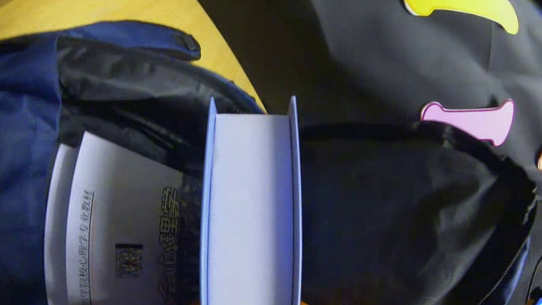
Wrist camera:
Query: Work out how far the spot at (242, 55) is from the camera's viewpoint. Say it as you would aloud.
Result: forty-three centimetres
Query: Say the depth of the spot at (327, 16). Say it as you would aloud.
Result: thirty-four centimetres
Query: The spot at (281, 180) vs the spot at (183, 116): is the first one farther from the camera?
Result: nope
Query: i need the depth for the spot at (220, 214)
Say it as you would aloud.
Result: ten centimetres
